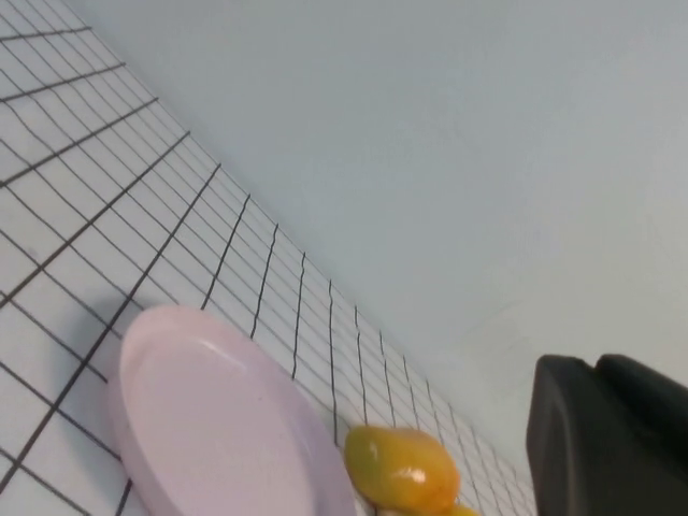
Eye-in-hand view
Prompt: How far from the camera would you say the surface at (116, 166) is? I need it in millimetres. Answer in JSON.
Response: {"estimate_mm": 519}

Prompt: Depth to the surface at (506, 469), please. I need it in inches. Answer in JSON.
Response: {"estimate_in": 33.8}

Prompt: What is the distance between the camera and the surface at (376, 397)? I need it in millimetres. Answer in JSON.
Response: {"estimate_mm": 639}

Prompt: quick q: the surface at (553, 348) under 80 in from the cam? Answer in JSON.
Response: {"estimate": true}

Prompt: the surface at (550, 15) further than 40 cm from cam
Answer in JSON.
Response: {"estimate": true}

